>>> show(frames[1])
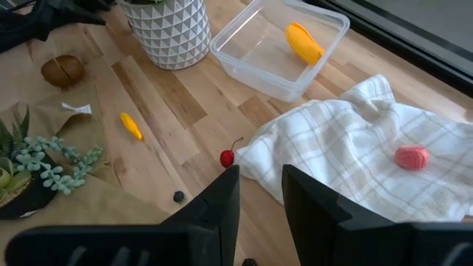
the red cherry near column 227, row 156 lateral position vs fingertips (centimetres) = 2.9 to the left
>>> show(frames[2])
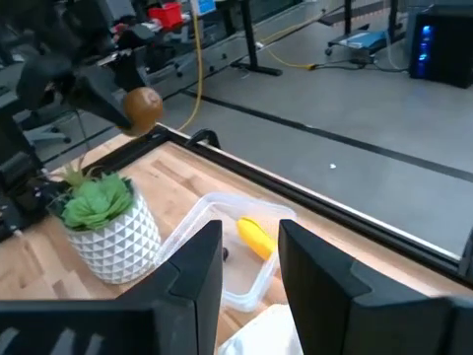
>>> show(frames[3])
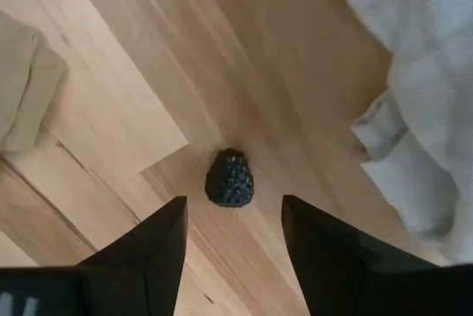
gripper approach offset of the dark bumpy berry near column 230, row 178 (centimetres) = 2.3
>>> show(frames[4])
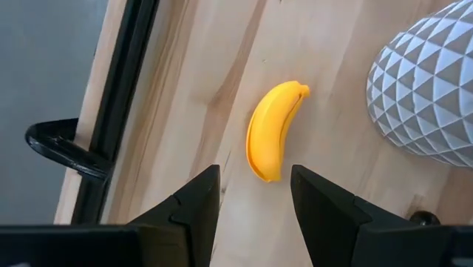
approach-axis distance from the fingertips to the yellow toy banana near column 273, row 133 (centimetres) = 10.2
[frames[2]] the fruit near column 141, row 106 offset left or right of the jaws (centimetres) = 11.4 to the left
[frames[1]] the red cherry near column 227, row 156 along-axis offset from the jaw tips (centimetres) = 19.5
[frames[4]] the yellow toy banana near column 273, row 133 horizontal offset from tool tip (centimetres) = 2.0 to the right
